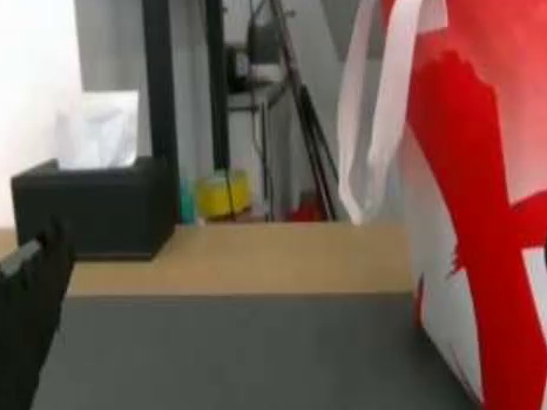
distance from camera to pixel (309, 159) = 286.3 cm
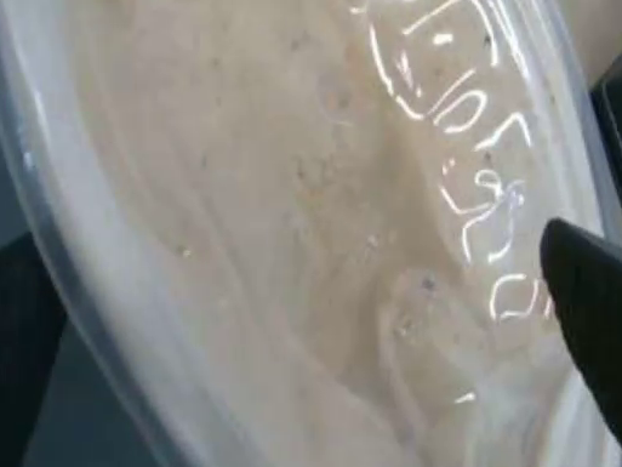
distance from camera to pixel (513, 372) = 18.2 cm
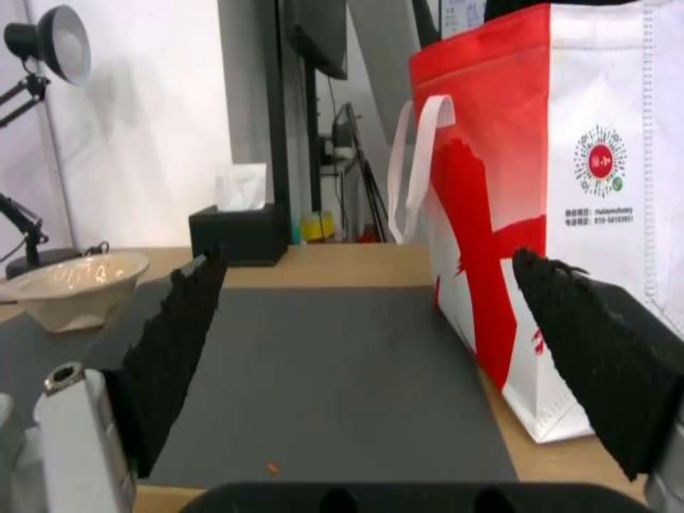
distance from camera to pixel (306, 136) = 152.3 cm
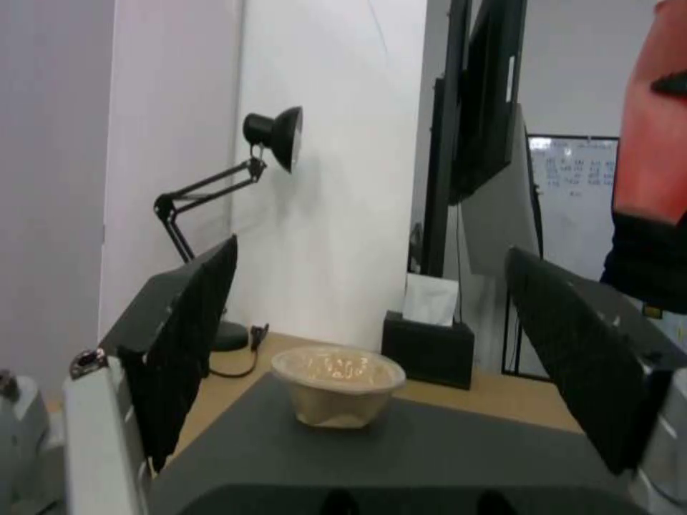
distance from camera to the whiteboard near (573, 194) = 259.9 cm
